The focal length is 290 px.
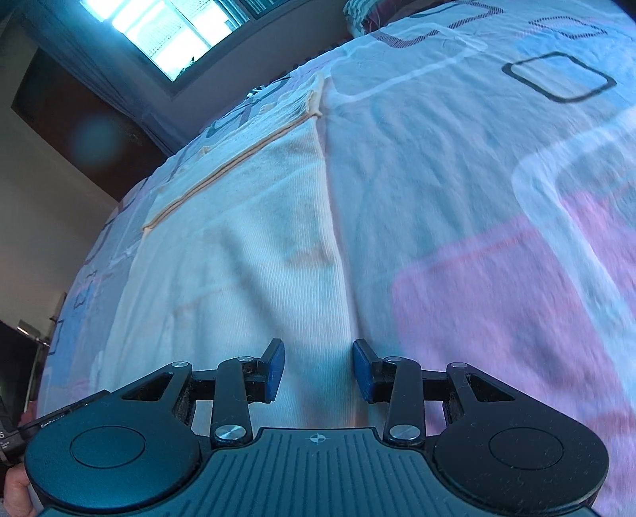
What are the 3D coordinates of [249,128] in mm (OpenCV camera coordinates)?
(-114, -250, 454)

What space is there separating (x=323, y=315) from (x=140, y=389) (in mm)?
119

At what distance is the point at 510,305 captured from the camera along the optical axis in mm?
125

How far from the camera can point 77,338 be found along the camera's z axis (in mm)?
473

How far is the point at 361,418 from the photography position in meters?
0.134

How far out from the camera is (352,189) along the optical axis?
0.236m

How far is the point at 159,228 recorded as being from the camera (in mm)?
449

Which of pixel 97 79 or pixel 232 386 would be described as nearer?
pixel 232 386

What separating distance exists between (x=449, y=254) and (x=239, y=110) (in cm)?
66.3

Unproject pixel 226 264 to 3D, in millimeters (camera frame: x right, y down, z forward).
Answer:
(-84, -10, 267)

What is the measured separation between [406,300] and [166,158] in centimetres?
262.0

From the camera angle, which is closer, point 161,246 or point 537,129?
point 537,129

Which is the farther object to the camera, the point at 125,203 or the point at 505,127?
the point at 125,203

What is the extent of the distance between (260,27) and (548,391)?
2340 millimetres

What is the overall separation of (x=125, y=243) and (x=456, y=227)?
663 mm

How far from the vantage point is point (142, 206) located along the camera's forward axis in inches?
25.76

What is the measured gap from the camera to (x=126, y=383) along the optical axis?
268mm

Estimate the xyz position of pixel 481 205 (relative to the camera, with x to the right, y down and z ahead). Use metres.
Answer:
(0.104, -0.044, 0.163)

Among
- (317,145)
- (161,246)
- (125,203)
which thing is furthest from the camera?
(125,203)

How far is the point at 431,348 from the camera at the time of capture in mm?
138

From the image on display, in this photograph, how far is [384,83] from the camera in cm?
31.7

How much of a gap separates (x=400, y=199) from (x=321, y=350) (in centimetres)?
11.9

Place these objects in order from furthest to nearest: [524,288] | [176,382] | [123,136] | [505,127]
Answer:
1. [123,136]
2. [505,127]
3. [524,288]
4. [176,382]
